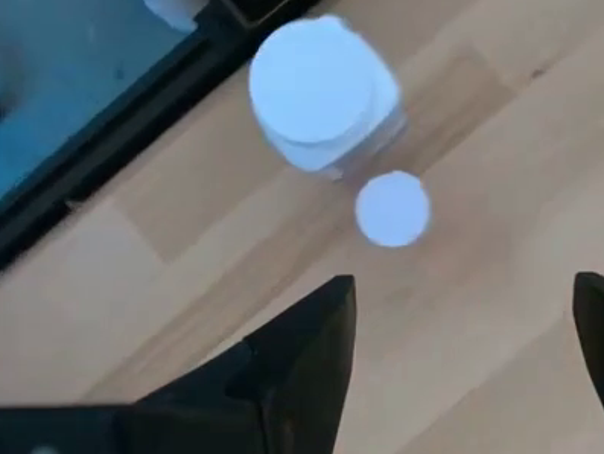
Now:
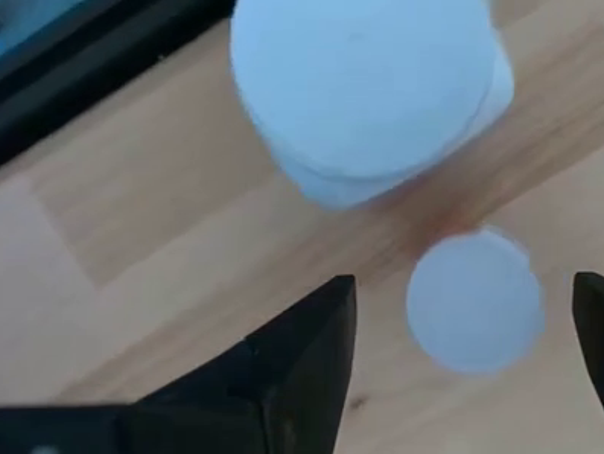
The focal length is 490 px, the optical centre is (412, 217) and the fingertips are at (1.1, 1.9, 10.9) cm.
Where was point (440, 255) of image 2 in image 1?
[373, 186]
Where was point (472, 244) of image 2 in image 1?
[390, 178]
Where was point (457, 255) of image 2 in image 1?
[381, 185]
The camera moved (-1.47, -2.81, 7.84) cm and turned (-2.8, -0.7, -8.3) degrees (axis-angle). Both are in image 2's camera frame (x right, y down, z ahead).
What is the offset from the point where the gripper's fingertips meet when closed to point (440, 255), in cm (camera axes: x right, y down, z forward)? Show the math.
Same point in image 1: (373, 186)
Lens distortion: small
With the camera's turn undone = (373, 186) rotated by (2.8, 0.7, 8.3) degrees = (385, 157)
Shift in y = 157 - 255 = -98 px
Pixels from centre = 157 - 217 = -60 px
Depth = (focal length * move down - pixels from centre * move ahead) / shift = (490 * (-2.81) - (-60) * 7.84) / (-98) = (-1376.9 - (-470.4)) / (-98) = -906.5 / (-98) = 9.2 cm
Right of the camera = (x - centre x) * depth / focal length = (440 - 412) * 9.2 / 490 = 0.5 cm
Down from the camera = (y - centre y) * depth / focal length = (255 - 217) * 9.2 / 490 = 0.7 cm
Offset = (right, down, depth) - fingertips = (0.5, 0.7, 9.2) - (1.1, 1.9, 10.9) = (-0.6, -1.2, -1.7) cm
Would the fingertips close on that exact spot? maybe
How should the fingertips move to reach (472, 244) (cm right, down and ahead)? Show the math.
Same point in image 1: (390, 178)
Lens distortion: small
With the camera's turn undone = (390, 178) rotated by (2.8, 0.7, 8.3) degrees = (404, 152)
Shift in y = 152 - 244 = -92 px
Pixels from centre = 152 - 217 = -65 px
Depth = (focal length * move down - pixels from centre * move ahead) / shift = (490 * (-2.81) - (-65) * 7.84) / (-92) = (-1376.9 - (-509.6)) / (-92) = -867.3 / (-92) = 9.4 cm
Right of the camera = (x - centre x) * depth / focal length = (472 - 412) * 9.4 / 490 = 1.2 cm
Down from the camera = (y - centre y) * depth / focal length = (244 - 217) * 9.4 / 490 = 0.5 cm
Offset = (right, down, depth) - fingertips = (1.2, 0.5, 9.4) - (1.1, 1.9, 10.9) = (0.1, -1.4, -1.5) cm
Would the fingertips close on that exact spot? maybe
